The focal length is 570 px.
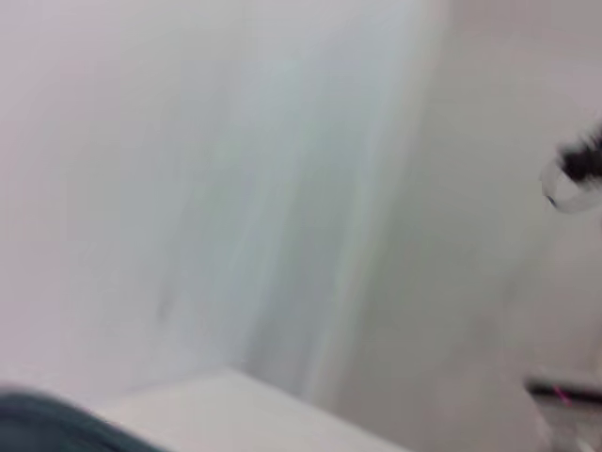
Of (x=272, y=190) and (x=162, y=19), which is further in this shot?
(x=272, y=190)

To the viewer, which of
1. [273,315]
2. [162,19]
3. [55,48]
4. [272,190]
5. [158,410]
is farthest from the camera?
[273,315]

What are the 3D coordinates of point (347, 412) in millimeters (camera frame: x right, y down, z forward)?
(140, 490, 1527)

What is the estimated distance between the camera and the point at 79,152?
21.82 inches

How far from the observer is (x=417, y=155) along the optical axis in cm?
153.1

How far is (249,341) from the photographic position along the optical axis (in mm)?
1021

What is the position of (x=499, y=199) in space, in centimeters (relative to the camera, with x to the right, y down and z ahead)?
(52.0, -7.4, 146.3)

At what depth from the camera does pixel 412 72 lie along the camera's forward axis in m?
1.363

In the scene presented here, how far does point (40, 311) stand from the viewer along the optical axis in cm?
57.2

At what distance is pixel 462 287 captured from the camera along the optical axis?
1.468m

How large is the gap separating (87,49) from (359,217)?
89.5 cm

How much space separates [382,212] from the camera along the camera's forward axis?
4.870 ft

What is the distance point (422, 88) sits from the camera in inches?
58.02

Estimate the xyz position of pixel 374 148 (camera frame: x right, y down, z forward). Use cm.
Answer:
(18.0, -18.1, 129.3)

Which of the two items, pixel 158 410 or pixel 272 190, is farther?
pixel 272 190

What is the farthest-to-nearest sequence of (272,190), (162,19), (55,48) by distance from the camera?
1. (272,190)
2. (162,19)
3. (55,48)

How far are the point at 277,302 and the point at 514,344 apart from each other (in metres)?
0.685

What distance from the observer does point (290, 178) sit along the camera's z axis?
969 mm

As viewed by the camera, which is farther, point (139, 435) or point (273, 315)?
point (273, 315)

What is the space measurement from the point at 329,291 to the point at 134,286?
68.7cm

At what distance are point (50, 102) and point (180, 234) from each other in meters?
0.265

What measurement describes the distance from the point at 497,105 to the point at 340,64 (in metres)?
0.644

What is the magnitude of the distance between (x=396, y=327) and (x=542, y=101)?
68.2 cm
